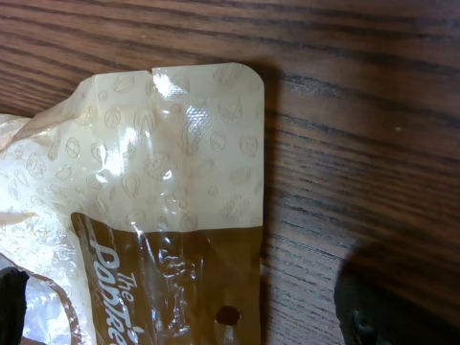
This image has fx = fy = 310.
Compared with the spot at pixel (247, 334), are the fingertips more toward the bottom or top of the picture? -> top
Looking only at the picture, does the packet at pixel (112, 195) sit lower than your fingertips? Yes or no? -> no
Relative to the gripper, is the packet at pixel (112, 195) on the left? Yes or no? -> yes
